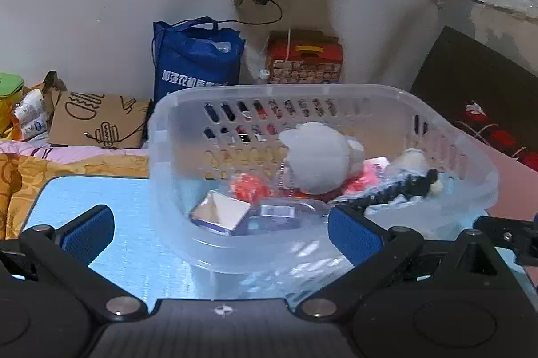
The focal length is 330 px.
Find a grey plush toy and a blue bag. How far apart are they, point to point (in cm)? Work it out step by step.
Grey plush toy: pixel (318, 159), depth ≈ 31.0 cm
Blue bag: pixel (196, 62), depth ≈ 90.8 cm
Gap in the image plane ≈ 27.6 cm
Depth gap = 90.8 − 31.0 = 59.8 cm
Straight-line distance = √(gap in the image plane² + depth gap²) = √(27.6² + 59.8²) = 65.9 cm
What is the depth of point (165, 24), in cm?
95.8
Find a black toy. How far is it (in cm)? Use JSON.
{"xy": [398, 190], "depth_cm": 26.8}
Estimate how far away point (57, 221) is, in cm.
32.6
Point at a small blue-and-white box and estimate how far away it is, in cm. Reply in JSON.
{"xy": [221, 213], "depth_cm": 27.3}
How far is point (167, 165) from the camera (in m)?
0.221
